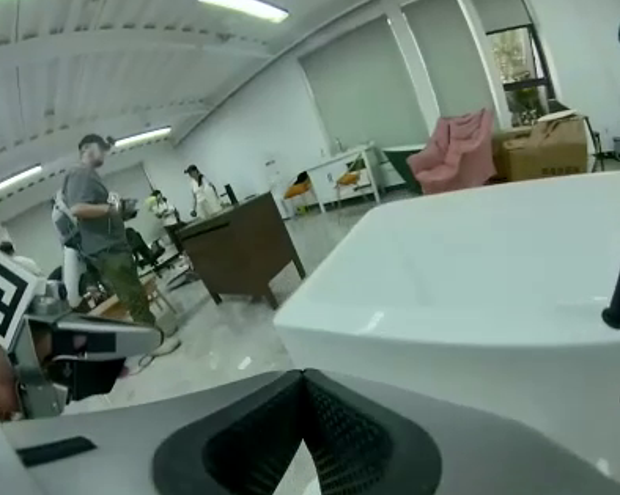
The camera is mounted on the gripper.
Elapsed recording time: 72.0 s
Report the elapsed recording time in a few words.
72.0 seconds
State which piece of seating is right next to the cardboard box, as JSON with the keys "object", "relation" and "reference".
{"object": "armchair", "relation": "next to", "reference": "cardboard box"}
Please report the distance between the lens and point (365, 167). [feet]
10.7 feet
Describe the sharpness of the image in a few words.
Slightly blurry and soft
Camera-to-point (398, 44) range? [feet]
8.8 feet
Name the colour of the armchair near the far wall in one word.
Pink
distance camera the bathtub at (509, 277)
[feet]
2.4 feet
